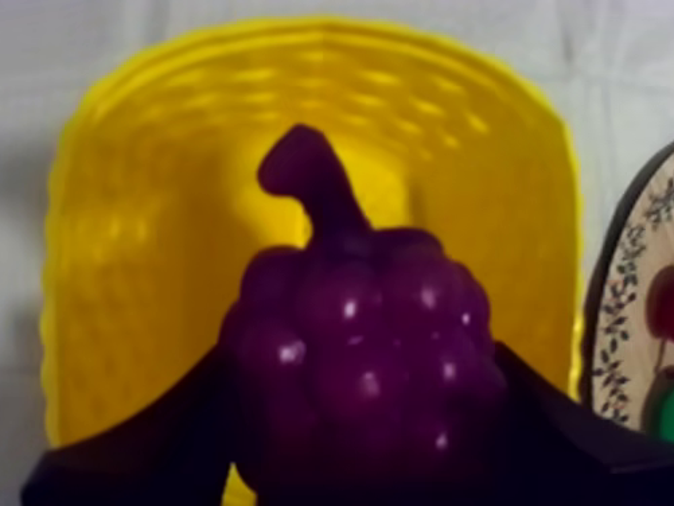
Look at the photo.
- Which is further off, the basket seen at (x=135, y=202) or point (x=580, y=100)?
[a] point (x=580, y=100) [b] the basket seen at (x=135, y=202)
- a
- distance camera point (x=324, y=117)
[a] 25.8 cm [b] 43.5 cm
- a
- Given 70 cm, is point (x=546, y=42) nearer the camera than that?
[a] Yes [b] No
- a
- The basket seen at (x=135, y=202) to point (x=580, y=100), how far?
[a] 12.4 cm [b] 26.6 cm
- b
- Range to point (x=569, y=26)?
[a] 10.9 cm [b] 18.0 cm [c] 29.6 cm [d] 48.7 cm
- c
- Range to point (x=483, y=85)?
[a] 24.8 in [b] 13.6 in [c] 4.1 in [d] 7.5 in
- d
